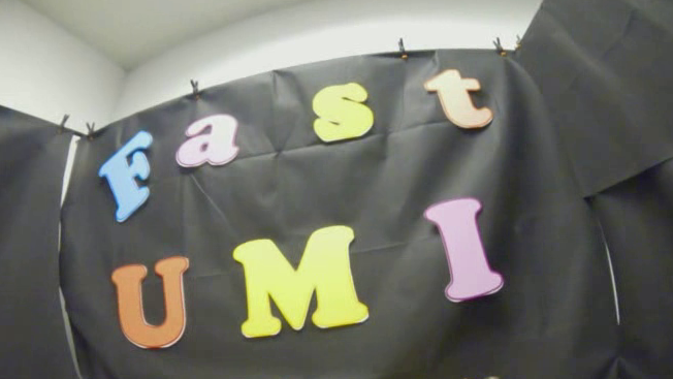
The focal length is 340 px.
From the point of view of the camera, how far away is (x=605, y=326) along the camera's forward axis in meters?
0.674

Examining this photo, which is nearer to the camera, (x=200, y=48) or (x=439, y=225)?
(x=439, y=225)

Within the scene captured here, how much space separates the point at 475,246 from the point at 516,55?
0.981 metres

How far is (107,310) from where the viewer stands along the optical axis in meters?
0.832

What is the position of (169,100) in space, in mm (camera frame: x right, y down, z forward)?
(-673, -443, 1200)

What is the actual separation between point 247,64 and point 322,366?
4.739 ft

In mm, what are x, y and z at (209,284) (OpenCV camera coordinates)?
(-377, 295, 881)

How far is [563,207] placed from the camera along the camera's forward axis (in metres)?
0.870

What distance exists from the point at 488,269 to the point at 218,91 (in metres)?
1.195

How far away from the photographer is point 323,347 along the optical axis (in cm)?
77.8

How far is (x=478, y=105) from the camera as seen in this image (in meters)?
1.087

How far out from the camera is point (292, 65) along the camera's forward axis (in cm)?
130.5

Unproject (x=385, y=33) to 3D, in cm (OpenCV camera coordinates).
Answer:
(20.7, -85.9, 142.0)

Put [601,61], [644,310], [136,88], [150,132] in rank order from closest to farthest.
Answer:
[644,310] → [601,61] → [150,132] → [136,88]

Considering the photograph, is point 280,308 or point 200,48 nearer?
point 280,308

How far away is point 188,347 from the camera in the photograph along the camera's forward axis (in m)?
0.794

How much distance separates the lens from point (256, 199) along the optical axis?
1002mm

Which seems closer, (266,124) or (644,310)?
(644,310)

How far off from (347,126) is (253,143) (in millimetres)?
319

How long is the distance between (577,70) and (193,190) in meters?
1.306

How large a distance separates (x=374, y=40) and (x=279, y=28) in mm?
556

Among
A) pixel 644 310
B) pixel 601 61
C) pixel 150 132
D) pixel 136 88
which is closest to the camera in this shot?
pixel 644 310

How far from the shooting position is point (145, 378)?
0.739 meters
